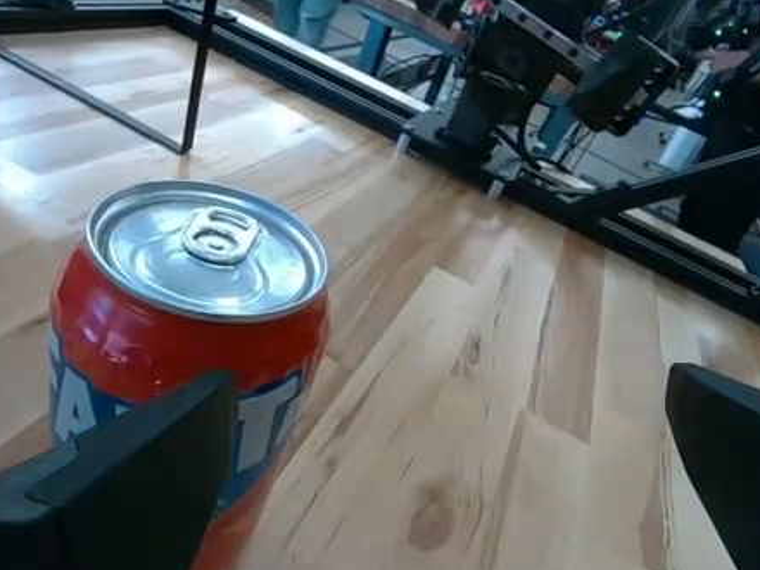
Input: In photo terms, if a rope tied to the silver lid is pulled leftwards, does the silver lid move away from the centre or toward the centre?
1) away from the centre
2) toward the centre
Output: 1)
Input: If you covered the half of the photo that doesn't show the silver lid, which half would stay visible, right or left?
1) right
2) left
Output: 2)
